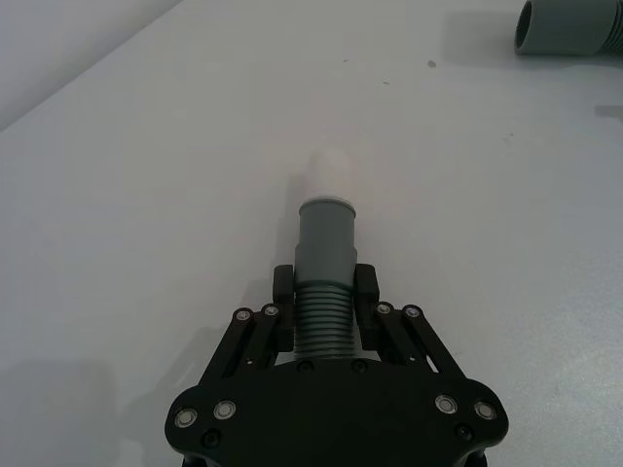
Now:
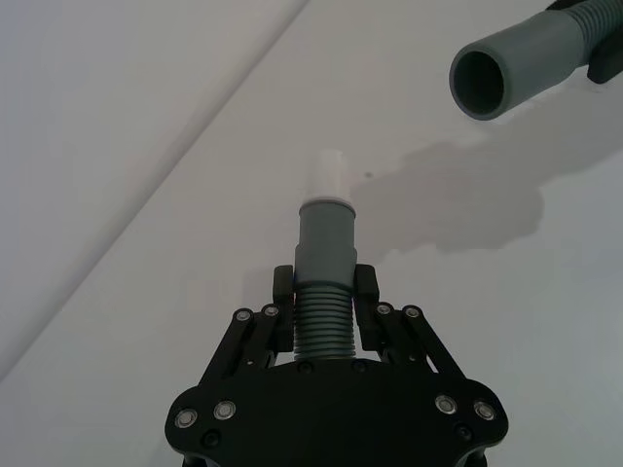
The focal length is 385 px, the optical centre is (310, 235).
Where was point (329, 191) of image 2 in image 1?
moved
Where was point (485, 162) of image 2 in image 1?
[589, 90]
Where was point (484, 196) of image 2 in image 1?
[579, 128]
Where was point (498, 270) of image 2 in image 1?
[579, 219]
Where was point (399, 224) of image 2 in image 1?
[466, 133]
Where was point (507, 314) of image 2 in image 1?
[581, 273]
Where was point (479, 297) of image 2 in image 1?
[549, 243]
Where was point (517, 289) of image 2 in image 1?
[599, 246]
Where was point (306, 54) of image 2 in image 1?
out of view
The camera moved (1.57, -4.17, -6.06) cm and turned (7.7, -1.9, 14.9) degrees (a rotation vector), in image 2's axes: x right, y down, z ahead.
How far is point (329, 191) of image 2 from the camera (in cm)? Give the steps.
Same point in image 1: it moved, so can't triangulate
Depth by eye ≈ 15.3 cm
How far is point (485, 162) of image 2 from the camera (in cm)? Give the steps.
Same point in image 1: (589, 90)
Lens distortion: small
Without the rotation = (589, 90) rotated by (-7.7, 1.9, -14.9) degrees = (554, 78)
Shift in y = 78 − 162 = -84 px
Pixels from centre = 78 − 235 = -157 px
Depth = (focal length × move down − pixels from centre × move ahead) ÷ shift = (385 × (-4.17) − (-157) × (-6.06)) ÷ (-84) = (-1605.45 − 951.42) ÷ (-84) = -2556.87 ÷ (-84) = 30.4 cm
